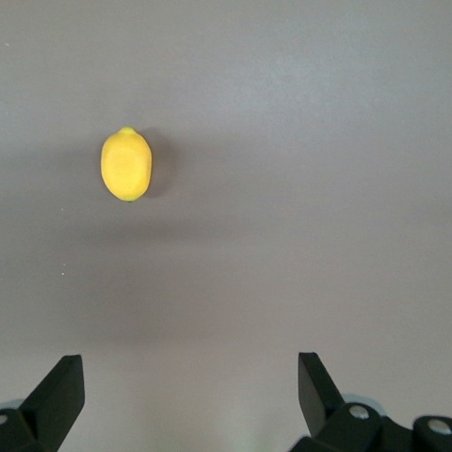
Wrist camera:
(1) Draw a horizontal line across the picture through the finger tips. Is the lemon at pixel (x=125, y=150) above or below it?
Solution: above
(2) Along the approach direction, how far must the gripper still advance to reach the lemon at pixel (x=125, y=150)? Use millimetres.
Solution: 277
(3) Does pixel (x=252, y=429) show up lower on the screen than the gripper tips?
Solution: yes
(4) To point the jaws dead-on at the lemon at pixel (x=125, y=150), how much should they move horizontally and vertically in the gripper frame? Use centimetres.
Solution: left by 9.1 / up by 11.9
